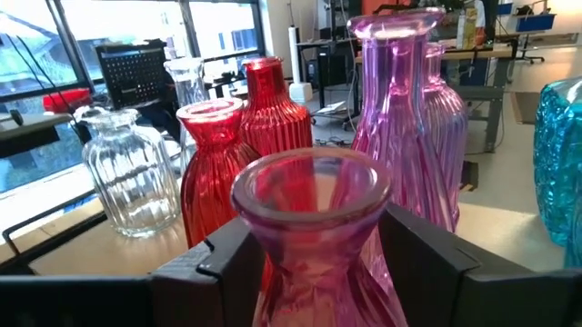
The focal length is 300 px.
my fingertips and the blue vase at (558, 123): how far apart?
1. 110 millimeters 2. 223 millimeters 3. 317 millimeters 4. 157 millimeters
4. 157 millimeters
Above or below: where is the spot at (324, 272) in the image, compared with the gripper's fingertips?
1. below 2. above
1. below
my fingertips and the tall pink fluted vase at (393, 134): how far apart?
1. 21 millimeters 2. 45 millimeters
2. 45 millimeters
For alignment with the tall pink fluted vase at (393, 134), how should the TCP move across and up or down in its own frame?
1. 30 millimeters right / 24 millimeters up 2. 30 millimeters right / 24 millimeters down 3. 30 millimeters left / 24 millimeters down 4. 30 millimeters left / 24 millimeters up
1. 30 millimeters right / 24 millimeters up
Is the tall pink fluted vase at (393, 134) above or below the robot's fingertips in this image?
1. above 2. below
1. above
